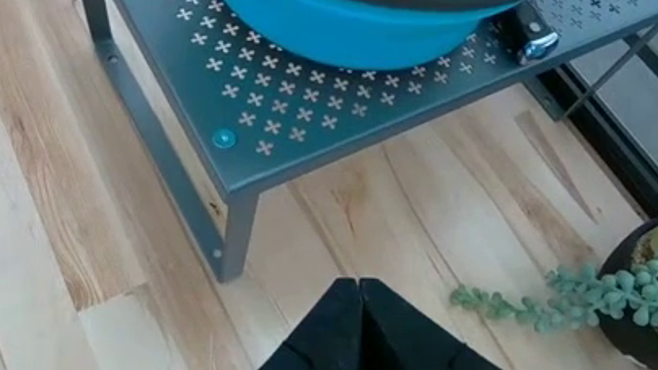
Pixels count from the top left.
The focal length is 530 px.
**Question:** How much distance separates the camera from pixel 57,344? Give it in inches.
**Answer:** 11.6in

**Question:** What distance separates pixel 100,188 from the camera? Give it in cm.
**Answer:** 34.4cm

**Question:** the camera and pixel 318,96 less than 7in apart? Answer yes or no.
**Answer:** no

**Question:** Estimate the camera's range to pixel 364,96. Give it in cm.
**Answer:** 24.6cm

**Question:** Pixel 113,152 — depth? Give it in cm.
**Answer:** 35.8cm

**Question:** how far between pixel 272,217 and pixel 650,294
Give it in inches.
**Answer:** 9.1in

